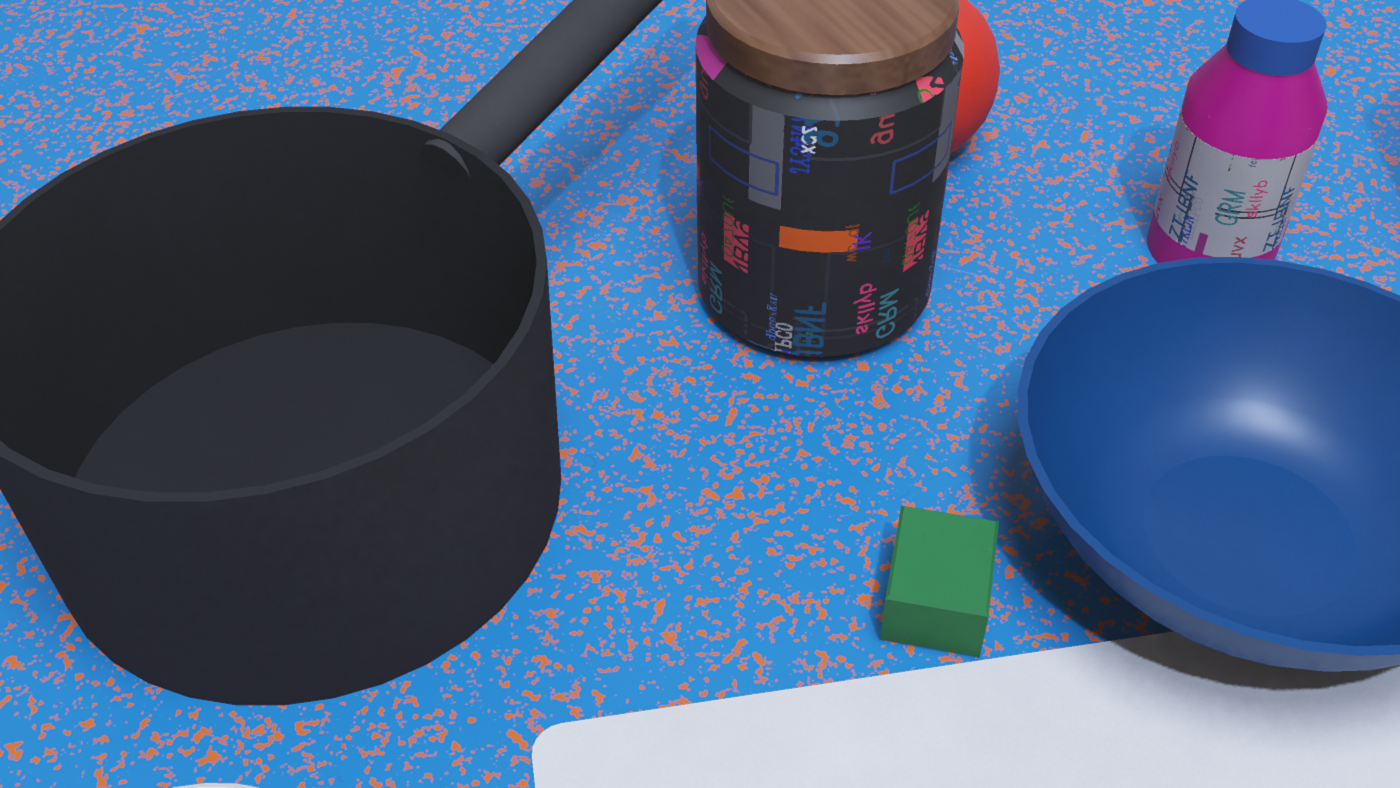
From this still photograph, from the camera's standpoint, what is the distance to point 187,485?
1.624ft

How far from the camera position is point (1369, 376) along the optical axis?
19.40 inches

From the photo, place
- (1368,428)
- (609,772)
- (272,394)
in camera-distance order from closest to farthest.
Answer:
(609,772) → (1368,428) → (272,394)

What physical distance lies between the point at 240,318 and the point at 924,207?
0.805 ft

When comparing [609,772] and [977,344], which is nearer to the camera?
[609,772]

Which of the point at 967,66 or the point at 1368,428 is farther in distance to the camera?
the point at 967,66

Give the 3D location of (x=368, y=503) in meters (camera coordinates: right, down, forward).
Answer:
(-0.086, 0.029, 0.389)

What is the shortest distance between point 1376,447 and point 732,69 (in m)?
0.243

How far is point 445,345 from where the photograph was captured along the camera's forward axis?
0.542m

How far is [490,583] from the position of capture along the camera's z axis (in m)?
0.450

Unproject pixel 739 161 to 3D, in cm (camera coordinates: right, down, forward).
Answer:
(1.3, -7.6, 48.7)

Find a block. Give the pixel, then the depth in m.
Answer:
(940, 581), 0.442 m

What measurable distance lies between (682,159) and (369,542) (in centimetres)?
27.7

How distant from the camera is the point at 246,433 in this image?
1.678 ft

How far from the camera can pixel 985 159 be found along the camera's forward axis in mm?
625

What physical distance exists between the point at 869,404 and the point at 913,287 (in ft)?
0.146

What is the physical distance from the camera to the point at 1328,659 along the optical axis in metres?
0.393

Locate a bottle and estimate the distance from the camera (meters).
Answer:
(1243,138), 0.520 meters

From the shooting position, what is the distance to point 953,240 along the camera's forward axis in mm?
588
